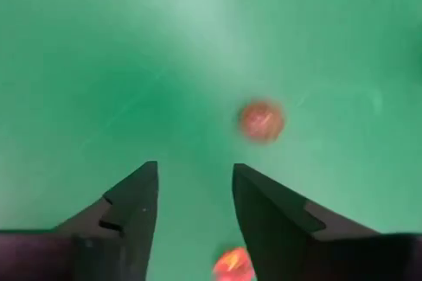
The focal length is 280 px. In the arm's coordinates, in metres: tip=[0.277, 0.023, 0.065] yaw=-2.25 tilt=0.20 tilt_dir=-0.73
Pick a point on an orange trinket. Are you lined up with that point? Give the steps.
Orange trinket: at (261, 118)
Spot straight below the gripper: (187, 141)
Gap right in the picture ≈ 0.044 m
Gap up in the picture ≈ 0.014 m
Picture right, in the arm's axes = (cos(yaw), sin(yaw)) = (cos(-2.25), sin(-2.25)) = (-0.628, -0.778)
Picture up, in the arm's axes = (-sin(yaw), cos(yaw)) = (0.778, -0.628)
Move = gap right · picture right + gap up · picture up = 0.044 · (-0.628, -0.778) + 0.014 · (0.778, -0.628) = (-0.017, -0.043) m
Target = tip + move = (0.277, 0.023) + (-0.017, -0.043) = (0.260, -0.020) m
Length of the move = √((-0.017)² + (-0.043)²) = 0.046 m
Lined up (within 0.02 m)? 0.046 ≥ 0.02, so no
